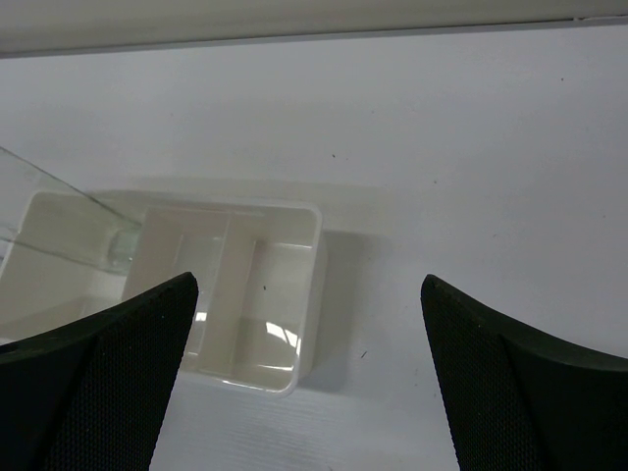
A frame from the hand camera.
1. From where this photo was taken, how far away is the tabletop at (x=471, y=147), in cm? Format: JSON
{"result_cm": 37.9}
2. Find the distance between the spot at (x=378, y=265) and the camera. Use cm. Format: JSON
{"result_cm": 36.3}
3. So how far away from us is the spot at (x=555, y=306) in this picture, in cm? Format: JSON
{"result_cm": 32.0}
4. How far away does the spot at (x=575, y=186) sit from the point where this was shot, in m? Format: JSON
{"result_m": 0.346}
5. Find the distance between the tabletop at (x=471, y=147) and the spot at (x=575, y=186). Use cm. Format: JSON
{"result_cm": 9.9}
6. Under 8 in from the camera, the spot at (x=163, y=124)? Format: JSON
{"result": false}
